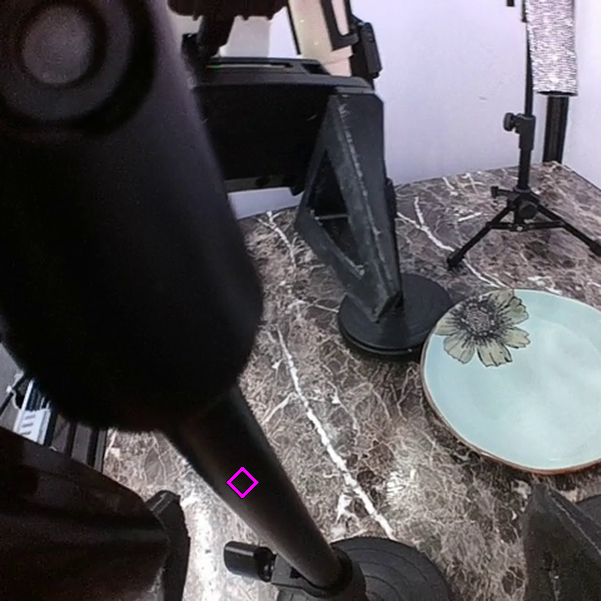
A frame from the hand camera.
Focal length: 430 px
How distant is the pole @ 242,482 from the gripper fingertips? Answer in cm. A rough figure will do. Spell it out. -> four centimetres
